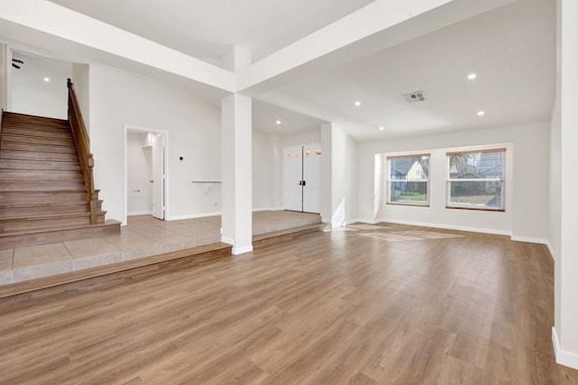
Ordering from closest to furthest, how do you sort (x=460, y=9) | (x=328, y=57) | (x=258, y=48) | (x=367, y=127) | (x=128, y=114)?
(x=460, y=9) < (x=328, y=57) < (x=258, y=48) < (x=128, y=114) < (x=367, y=127)

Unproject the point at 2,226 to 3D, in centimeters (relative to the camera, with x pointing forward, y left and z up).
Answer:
(316, 387, -45)

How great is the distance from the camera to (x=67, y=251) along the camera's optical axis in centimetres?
303

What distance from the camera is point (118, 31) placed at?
2.70 metres

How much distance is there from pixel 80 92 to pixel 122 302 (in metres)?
5.16

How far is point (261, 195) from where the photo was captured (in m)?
8.09

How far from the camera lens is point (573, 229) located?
1703 millimetres

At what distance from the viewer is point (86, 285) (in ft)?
8.56

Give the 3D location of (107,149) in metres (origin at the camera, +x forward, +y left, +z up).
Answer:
(4.87, 3.70, 0.87)

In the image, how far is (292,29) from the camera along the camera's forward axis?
3.77 m

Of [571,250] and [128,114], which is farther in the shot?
[128,114]

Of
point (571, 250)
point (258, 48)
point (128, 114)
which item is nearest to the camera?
point (571, 250)

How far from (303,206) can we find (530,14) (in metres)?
5.86

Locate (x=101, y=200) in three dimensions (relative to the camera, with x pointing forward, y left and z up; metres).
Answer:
(4.64, 3.65, -0.15)

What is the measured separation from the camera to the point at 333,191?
665 cm

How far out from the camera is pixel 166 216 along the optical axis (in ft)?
18.7

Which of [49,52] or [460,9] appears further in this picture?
[49,52]

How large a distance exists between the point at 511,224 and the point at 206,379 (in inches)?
293

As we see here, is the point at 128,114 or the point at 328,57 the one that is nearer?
the point at 328,57

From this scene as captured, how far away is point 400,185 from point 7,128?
9597 millimetres

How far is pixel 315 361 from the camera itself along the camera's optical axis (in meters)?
1.70

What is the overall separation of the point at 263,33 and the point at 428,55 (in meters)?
2.44

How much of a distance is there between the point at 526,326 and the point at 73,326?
3.84m
